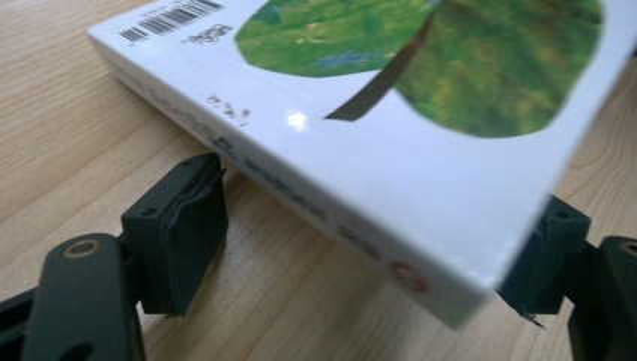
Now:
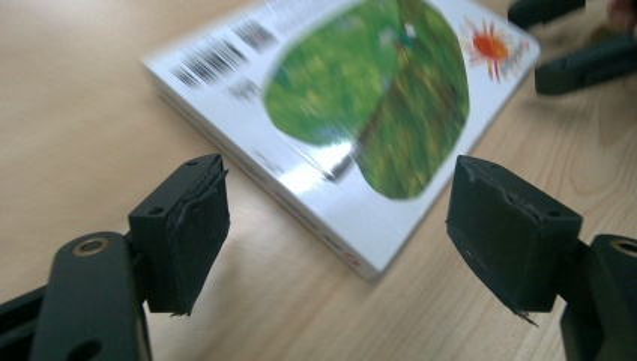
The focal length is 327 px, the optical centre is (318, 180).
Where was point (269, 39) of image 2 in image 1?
out of view
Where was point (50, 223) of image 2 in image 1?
out of view
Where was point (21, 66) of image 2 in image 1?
out of view
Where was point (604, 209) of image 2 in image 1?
[598, 183]
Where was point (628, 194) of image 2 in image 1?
[621, 165]
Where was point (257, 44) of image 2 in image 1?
out of view
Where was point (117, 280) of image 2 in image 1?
on the gripper
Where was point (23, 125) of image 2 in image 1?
out of view
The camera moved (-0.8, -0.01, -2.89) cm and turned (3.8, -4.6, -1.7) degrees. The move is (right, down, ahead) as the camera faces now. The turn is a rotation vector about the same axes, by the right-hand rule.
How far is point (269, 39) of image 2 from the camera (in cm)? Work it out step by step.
In image 1: out of view, so can't triangulate
Depth by eye ≈ 15.9 cm
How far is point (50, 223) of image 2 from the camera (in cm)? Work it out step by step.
In image 1: out of view, so can't triangulate
Depth by eye ≈ 12.0 cm
